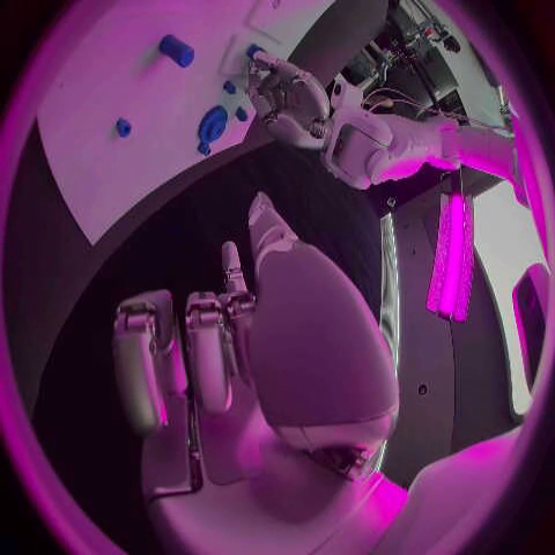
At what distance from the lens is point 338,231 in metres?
1.285

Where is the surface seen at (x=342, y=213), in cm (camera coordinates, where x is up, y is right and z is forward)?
(51.2, 70.1, 142.7)

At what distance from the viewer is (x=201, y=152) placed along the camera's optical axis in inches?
9.32

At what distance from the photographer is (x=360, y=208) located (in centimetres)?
174.5

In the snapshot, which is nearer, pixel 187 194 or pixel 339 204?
pixel 187 194

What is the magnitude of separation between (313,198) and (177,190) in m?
1.132

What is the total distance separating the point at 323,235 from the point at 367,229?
0.986 m

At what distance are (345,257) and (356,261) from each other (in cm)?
19.6

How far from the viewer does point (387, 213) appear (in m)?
2.148

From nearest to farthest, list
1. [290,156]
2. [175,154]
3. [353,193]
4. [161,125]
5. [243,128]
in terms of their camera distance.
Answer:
[161,125] → [175,154] → [243,128] → [290,156] → [353,193]

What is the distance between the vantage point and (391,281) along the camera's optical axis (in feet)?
4.948

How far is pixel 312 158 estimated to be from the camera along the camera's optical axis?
1.406 m

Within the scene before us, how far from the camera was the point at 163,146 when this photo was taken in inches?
6.26

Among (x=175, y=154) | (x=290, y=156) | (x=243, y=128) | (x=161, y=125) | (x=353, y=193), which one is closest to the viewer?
(x=161, y=125)

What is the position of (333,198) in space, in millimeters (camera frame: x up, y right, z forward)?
(623, 599, 1401)

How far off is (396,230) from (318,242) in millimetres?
1726

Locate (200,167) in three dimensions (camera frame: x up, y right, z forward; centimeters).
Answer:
(20.1, -16.5, 30.0)

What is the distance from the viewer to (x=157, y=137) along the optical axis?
0.138 metres

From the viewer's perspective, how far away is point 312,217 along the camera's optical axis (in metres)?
1.119

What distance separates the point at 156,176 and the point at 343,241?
1386mm

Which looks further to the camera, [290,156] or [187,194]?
[290,156]

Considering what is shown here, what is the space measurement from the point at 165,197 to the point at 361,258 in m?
1.604

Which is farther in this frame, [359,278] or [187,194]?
[359,278]
